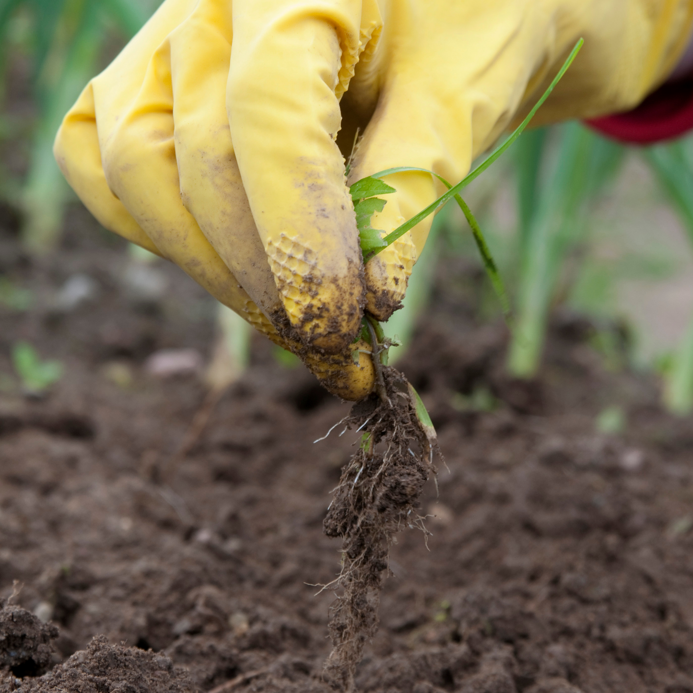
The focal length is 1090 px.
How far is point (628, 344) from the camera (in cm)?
71.3
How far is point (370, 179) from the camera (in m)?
0.314
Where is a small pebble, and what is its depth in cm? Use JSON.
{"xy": [174, 362], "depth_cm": 60.4}
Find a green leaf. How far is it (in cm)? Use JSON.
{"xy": [478, 169], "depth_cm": 30.3}
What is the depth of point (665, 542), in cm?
43.9
